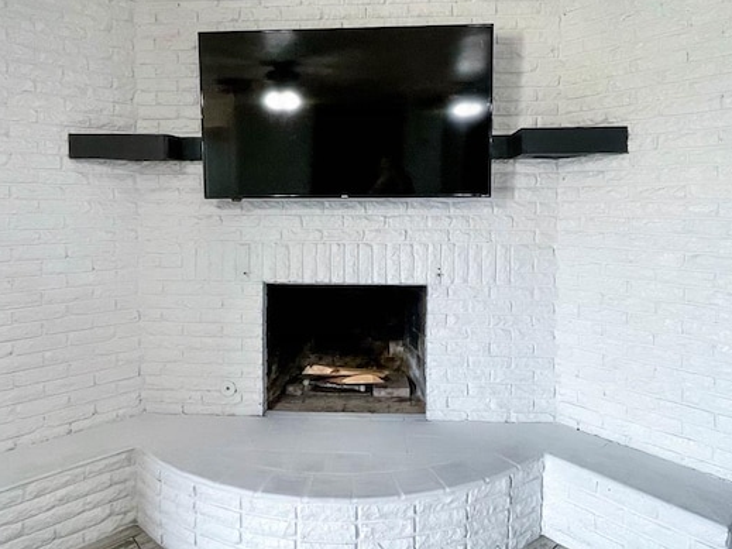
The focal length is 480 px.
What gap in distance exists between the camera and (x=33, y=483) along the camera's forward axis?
1.89 m

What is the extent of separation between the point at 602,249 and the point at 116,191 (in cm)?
236

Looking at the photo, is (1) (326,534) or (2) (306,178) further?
(2) (306,178)

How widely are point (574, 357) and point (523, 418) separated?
389 mm

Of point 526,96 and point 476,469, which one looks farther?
point 526,96

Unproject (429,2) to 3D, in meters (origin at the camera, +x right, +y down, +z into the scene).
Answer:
(0.30, -1.31, 2.31)

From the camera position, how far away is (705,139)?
1938mm

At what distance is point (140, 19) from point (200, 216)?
102 cm

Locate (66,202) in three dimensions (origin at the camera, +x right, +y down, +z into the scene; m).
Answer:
(-1.41, -0.34, 2.23)

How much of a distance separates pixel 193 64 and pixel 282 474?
199 cm

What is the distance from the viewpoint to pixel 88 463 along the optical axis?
2017mm

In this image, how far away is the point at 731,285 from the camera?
1.90 meters

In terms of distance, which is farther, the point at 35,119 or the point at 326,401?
the point at 326,401

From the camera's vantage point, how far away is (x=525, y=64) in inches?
91.6

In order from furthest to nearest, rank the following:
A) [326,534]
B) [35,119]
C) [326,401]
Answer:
[326,401], [35,119], [326,534]

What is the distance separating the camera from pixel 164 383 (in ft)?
8.11

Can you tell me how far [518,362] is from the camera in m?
2.38

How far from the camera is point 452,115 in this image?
2.16 meters

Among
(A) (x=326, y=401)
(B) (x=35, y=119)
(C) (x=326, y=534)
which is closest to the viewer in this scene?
(C) (x=326, y=534)

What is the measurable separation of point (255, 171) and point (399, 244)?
2.54 feet

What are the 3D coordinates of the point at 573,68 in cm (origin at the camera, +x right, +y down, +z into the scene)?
(98, -97, 229)

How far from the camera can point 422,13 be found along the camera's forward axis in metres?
2.32

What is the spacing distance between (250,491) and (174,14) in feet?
7.38
